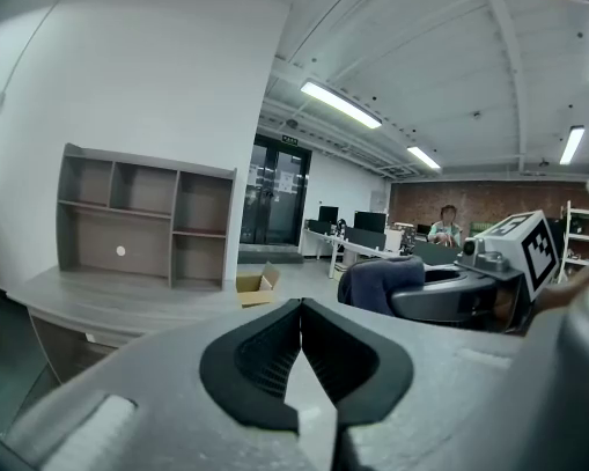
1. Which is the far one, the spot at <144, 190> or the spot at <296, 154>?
spot at <296, 154>
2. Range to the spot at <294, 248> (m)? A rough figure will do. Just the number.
4.3
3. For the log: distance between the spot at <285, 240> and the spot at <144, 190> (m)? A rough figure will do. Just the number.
3.6
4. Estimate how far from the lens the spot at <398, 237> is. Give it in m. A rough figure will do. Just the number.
2.2
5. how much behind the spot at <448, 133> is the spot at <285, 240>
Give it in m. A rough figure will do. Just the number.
2.1
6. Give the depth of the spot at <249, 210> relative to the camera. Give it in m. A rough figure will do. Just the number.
3.7
